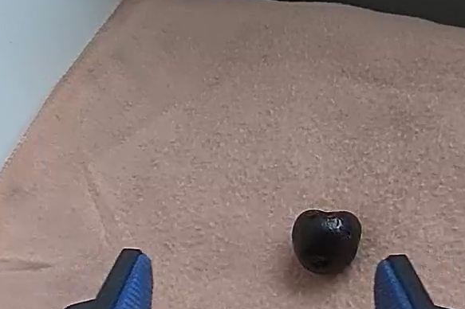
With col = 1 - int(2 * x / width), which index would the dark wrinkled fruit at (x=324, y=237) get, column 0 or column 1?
column 0
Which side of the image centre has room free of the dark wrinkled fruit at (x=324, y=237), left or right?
left
